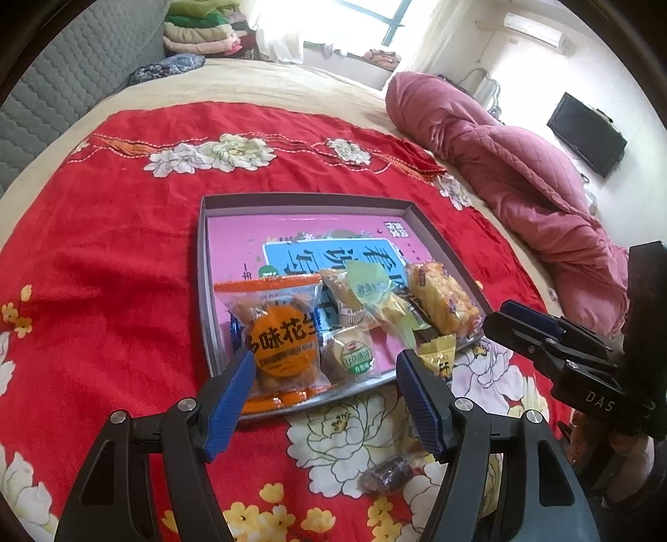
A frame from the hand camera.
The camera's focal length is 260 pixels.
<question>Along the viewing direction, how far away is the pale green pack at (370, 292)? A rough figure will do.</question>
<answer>The depth is 9 inches.</answer>
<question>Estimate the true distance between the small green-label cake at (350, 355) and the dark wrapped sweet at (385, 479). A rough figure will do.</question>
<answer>About 4 inches.</answer>
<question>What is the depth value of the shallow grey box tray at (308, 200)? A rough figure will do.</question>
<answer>Depth: 12 inches.</answer>
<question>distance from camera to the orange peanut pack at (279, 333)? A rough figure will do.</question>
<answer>6 inches, roughly.</answer>
